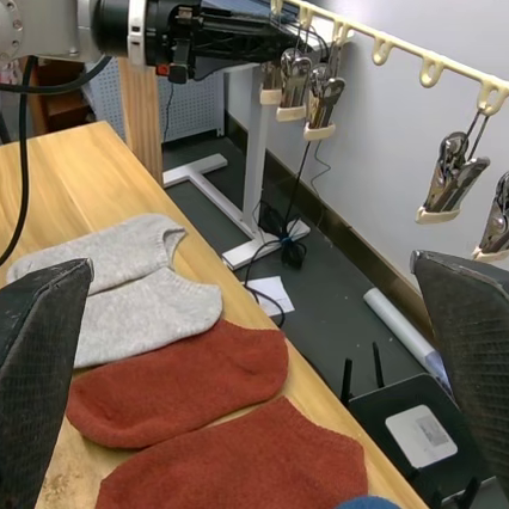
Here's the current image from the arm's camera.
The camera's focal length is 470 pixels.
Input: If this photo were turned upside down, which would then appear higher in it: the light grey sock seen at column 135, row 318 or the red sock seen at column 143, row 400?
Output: the red sock
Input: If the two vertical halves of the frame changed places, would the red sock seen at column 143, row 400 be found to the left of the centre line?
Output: no
